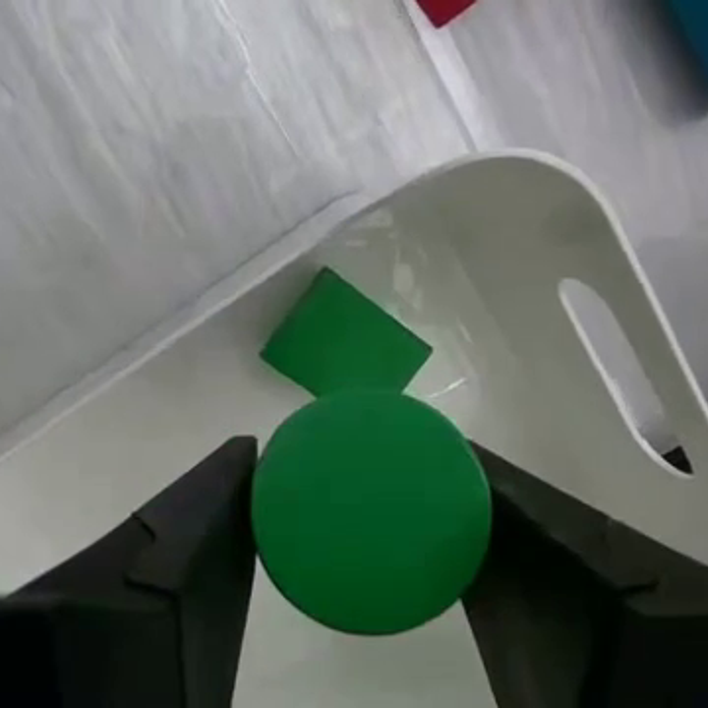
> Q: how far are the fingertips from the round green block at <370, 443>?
Something like 3.0 centimetres.
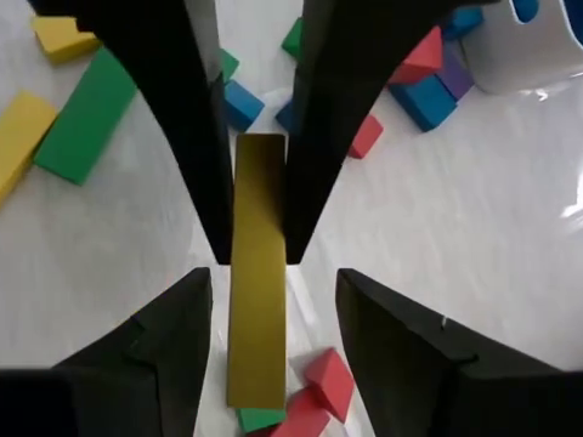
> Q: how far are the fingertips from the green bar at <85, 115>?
Something like 18.4 centimetres.
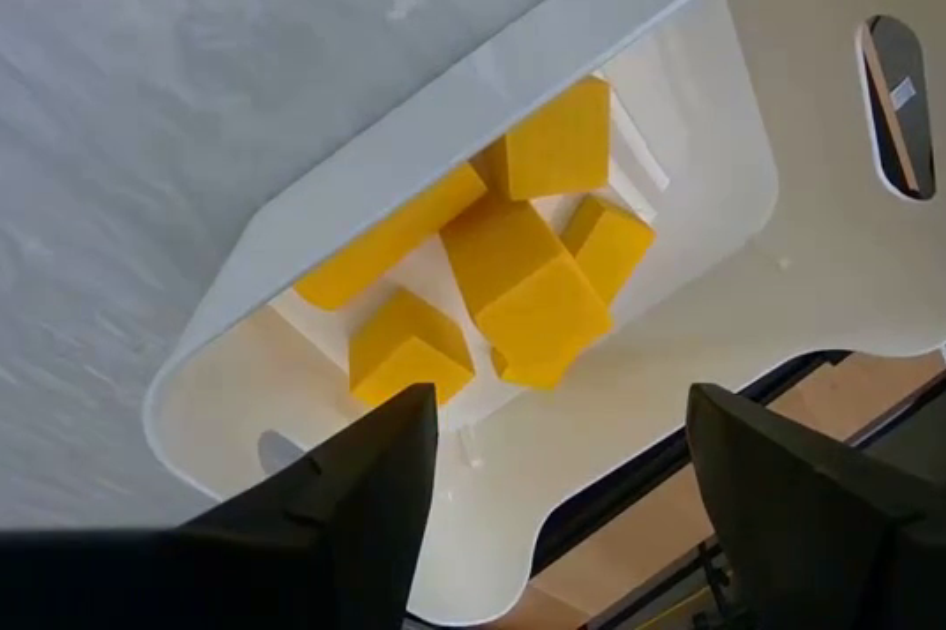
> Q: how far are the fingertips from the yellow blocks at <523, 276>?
Something like 5.2 centimetres.
